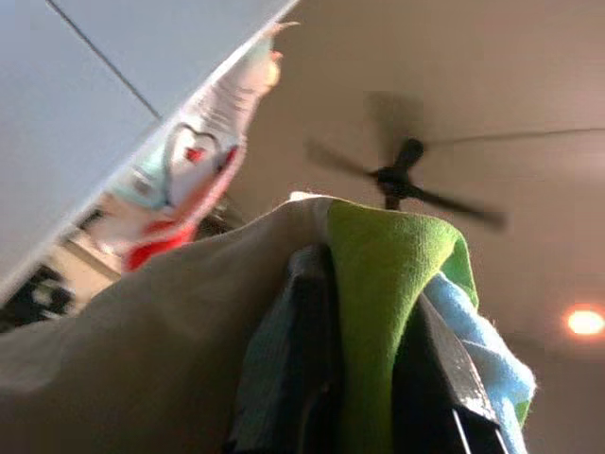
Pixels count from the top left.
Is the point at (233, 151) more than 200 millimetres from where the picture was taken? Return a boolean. True
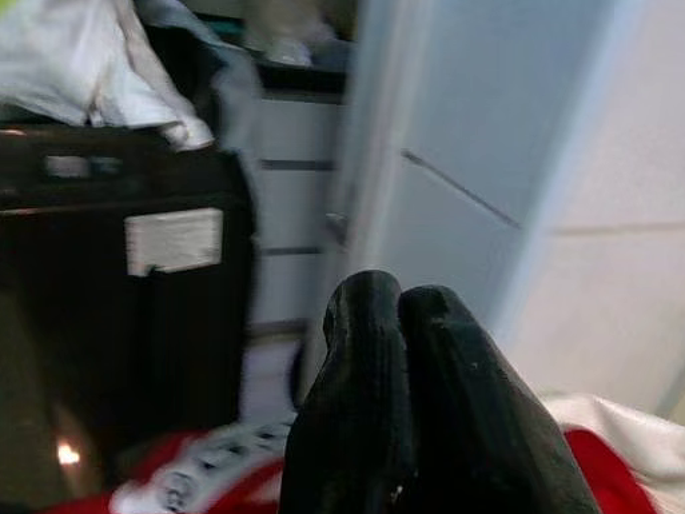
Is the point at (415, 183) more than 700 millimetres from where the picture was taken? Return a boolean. False
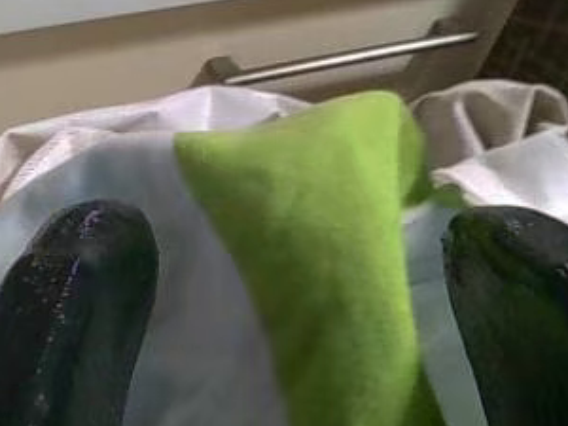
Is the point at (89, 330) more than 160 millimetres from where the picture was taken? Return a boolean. False
